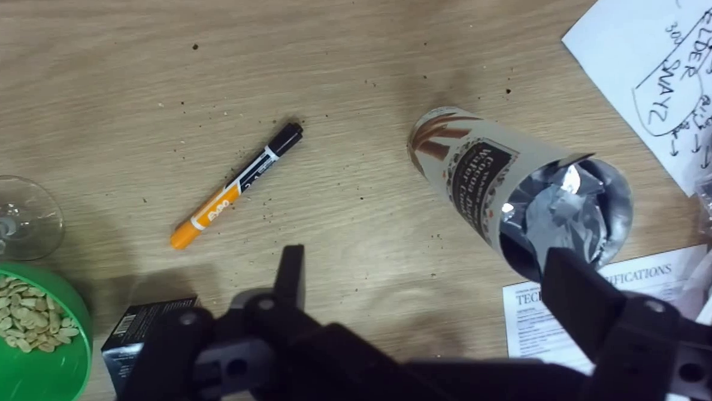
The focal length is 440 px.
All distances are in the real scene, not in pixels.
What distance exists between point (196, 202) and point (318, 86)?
150 millimetres

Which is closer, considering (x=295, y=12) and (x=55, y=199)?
(x=295, y=12)

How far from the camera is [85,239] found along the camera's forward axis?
0.393 m

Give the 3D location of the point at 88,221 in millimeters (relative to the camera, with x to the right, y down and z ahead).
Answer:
(-239, 19, 388)

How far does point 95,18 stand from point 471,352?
18.49 inches

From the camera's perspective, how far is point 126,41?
345 mm

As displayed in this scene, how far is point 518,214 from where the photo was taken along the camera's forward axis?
199mm

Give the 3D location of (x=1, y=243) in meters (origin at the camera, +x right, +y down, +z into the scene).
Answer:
(-0.318, 0.038, 0.386)

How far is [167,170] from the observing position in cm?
38.0

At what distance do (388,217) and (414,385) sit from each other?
0.336 m

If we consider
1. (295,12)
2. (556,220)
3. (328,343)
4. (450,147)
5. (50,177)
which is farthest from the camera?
(50,177)

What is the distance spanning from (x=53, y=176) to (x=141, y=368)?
362mm

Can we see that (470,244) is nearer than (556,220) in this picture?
No

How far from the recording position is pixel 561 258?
0.150 metres

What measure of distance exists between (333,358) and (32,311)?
1.429 feet

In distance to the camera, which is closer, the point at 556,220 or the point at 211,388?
the point at 211,388

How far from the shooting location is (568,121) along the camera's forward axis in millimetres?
396

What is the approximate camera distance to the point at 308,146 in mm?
383

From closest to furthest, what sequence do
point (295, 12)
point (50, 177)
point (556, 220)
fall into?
point (556, 220)
point (295, 12)
point (50, 177)

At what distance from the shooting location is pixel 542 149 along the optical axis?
209 mm

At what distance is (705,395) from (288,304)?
0.362ft

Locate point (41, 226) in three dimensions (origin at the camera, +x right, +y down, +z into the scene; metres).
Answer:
(-0.281, 0.023, 0.385)

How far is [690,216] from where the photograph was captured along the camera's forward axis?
445 millimetres
